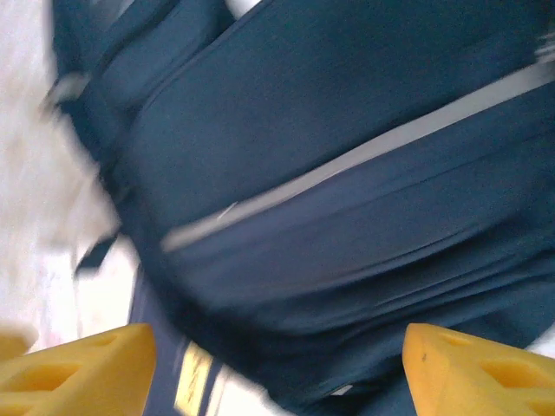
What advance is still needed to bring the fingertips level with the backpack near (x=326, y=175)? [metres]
0.101 metres from the fingertips.
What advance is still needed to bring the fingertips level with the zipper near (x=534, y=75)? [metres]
0.078 metres from the fingertips.
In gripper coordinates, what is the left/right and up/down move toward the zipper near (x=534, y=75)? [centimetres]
Shift 10.4 centimetres right and 6.3 centimetres up.
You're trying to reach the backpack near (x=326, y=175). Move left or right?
Hmm, right.
